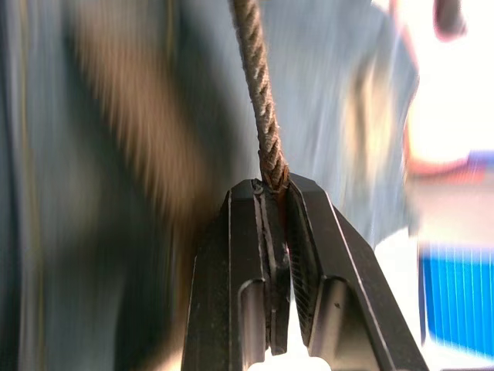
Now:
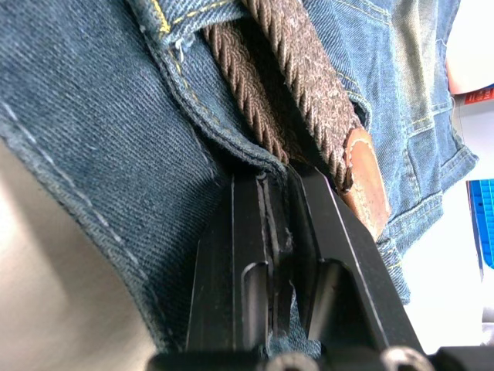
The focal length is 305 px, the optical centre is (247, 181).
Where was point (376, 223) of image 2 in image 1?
hidden
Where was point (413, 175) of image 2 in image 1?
hidden
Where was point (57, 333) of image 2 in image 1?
out of view
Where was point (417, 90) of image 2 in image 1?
[361, 141]
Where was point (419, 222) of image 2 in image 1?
hidden
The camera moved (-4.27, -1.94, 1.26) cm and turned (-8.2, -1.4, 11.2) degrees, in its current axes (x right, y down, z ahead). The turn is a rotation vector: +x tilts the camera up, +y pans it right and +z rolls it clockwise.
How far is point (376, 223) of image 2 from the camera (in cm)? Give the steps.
In image 1: hidden, so can't triangulate
Depth by eye: about 11.7 cm
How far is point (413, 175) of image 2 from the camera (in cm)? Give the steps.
In image 1: hidden, so can't triangulate
Depth by eye: about 24.1 cm
